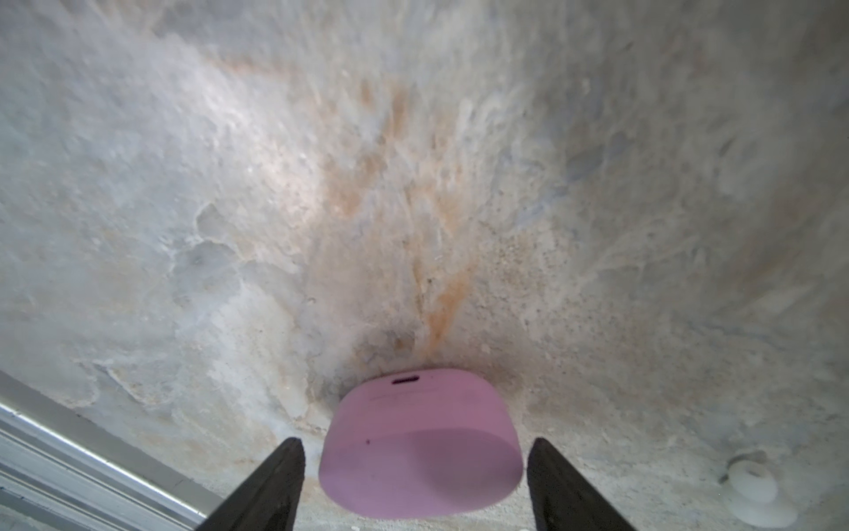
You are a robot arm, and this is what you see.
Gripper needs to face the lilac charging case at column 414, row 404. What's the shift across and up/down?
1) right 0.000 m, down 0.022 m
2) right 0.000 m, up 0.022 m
2
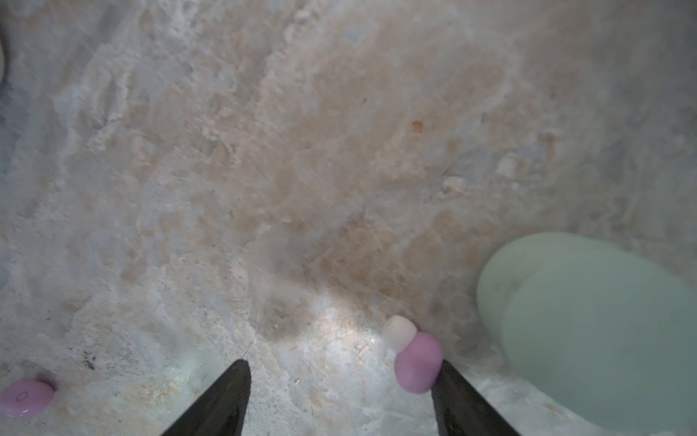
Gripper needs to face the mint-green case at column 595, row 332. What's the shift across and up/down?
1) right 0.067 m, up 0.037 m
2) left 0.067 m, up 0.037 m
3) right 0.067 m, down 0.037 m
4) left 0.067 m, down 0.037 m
1
